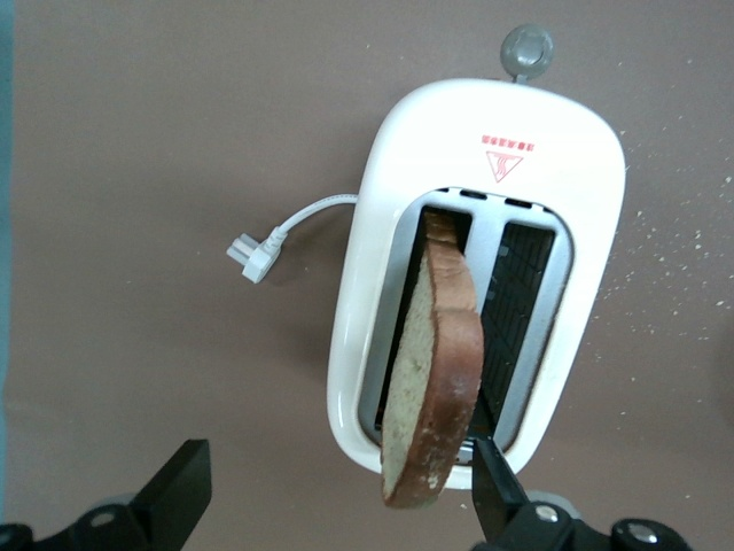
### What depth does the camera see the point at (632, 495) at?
Relative to the camera, the point at (632, 495) sits at a depth of 44 cm.

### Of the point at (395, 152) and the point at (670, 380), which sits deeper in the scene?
In terms of distance to the camera, between the point at (395, 152) and the point at (670, 380) the larger belongs to the point at (670, 380).

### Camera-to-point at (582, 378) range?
The point at (582, 378) has a depth from the camera of 41 cm.

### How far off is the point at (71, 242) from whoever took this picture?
Along the camera's viewing axis, the point at (71, 242) is 40 cm out.

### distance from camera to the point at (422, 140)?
From where the picture was taken, the point at (422, 140) is about 20 cm away.

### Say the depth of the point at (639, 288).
From the viewpoint of this photo, the point at (639, 288) is 38 cm away.

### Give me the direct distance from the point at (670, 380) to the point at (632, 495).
The point at (632, 495) lies at a distance from the point at (670, 380) of about 13 cm.

